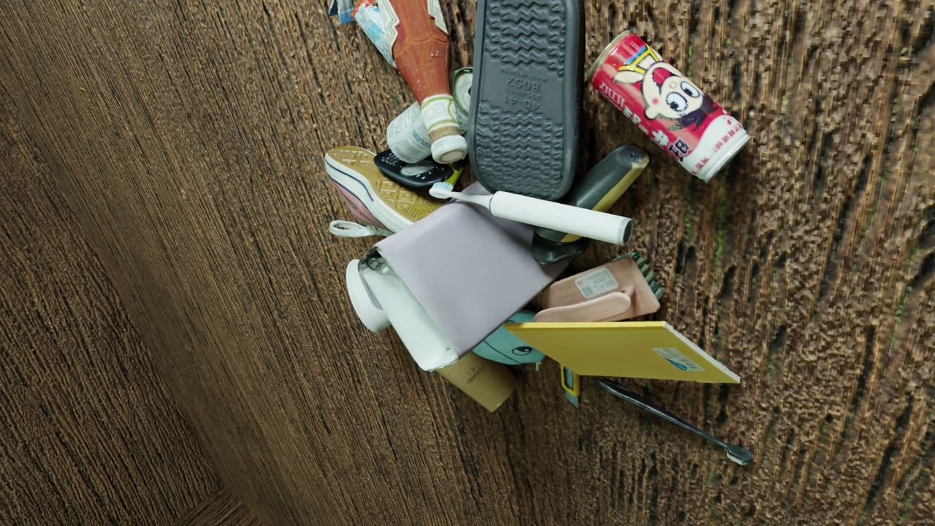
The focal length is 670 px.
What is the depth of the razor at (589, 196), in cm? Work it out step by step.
Edge pixels: (640, 148), (539, 263)
True span across the view ~ 15.3 cm
Apparent span = sqrt((640 - 539)**2 + (263 - 148)**2) = 153 px
Depth = focal length * true span / apparent span = 670 * 15.3 / 153 = 67.0 cm
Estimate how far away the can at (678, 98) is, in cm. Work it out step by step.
Edge pixels: (603, 49), (730, 160)
True span across the view ~ 13.7 cm
Apparent span = sqrt((730 - 603)**2 + (160 - 49)**2) = 169 px
Depth = focal length * true span / apparent span = 670 * 13.7 / 169 = 54.3 cm
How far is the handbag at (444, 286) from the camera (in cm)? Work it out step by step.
Edge pixels: (377, 332), (509, 220)
True span across the view ~ 18.9 cm
Apparent span = sqrt((509 - 377)**2 + (332 - 220)**2) = 173 px
Depth = focal length * true span / apparent span = 670 * 18.9 / 173 = 73.2 cm
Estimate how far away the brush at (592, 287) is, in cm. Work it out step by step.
Edge pixels: (533, 320), (653, 273)
True span across the view ~ 13.7 cm
Apparent span = sqrt((653 - 533)**2 + (320 - 273)**2) = 129 px
Depth = focal length * true span / apparent span = 670 * 13.7 / 129 = 71.2 cm
